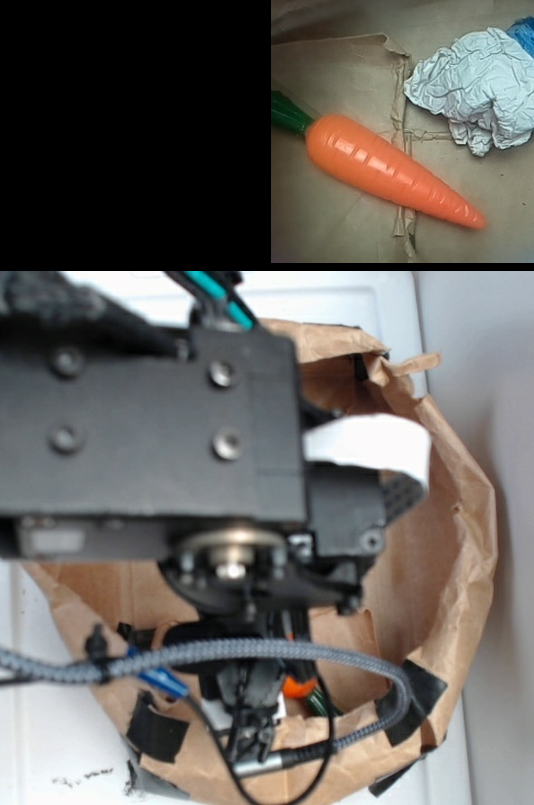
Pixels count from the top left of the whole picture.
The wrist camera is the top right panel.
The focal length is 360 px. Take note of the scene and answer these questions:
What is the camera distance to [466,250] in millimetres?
192

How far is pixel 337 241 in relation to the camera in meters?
0.191

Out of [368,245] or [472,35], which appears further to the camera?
[368,245]

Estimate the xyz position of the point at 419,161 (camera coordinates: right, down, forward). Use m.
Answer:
(0.009, 0.016, 0.196)

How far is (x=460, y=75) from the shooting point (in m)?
0.160

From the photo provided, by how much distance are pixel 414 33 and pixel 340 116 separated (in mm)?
62

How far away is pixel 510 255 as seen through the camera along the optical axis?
0.192 m

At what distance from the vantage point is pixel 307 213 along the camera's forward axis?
0.194 meters

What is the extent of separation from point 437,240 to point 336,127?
8.1cm

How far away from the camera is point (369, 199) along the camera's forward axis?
19.1cm

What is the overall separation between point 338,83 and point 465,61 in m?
0.071

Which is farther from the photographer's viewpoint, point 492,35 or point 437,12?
point 437,12

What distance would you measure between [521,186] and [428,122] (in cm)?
5.9

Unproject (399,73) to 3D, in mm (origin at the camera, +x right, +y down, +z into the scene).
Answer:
(-2, -30, 191)

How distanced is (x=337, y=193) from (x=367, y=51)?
0.077m

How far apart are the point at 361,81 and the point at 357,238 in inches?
3.31

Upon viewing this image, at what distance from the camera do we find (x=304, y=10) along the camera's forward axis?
0.632 feet

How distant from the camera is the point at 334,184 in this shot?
19.3cm

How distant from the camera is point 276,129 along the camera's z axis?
197mm

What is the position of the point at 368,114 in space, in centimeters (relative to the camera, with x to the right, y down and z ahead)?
(-1.8, -0.9, 19.5)

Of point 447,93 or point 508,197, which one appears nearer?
point 447,93
